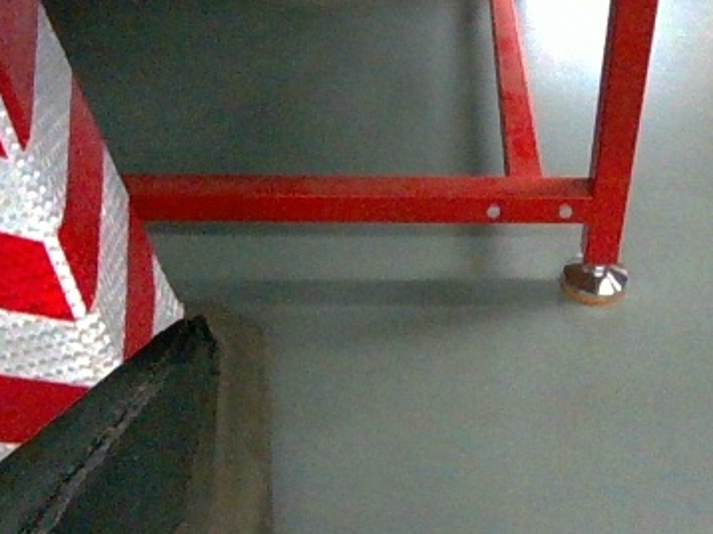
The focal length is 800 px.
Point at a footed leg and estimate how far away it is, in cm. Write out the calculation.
Position in the image: (596, 281)
Edge pixels: (560, 280), (625, 288)
Span in the image = sqrt((625 - 560)^2 + (288 - 280)^2) = 65 px
Physical span: about 7.8 cm
Distance from the camera = focal length * physical span / span in the image = 800 * 7.8 / 65 = 96.0 cm
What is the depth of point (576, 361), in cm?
88.1
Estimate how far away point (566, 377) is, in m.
0.861
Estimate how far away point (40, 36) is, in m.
0.576
